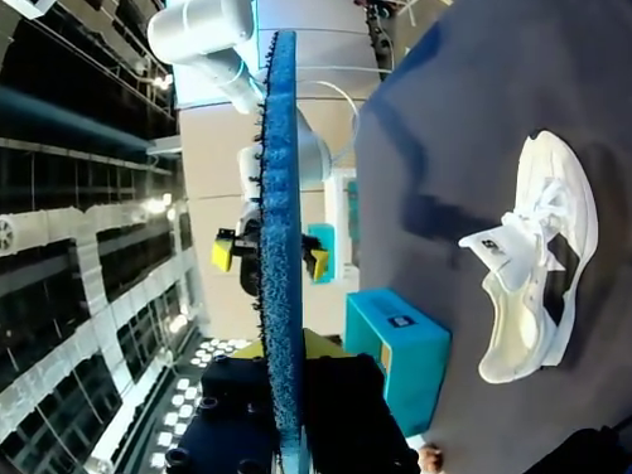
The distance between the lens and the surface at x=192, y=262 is 715 cm.
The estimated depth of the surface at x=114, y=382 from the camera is 399 cm.
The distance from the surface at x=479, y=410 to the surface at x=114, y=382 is 665 cm.
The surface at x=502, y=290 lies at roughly 25 cm from the camera.
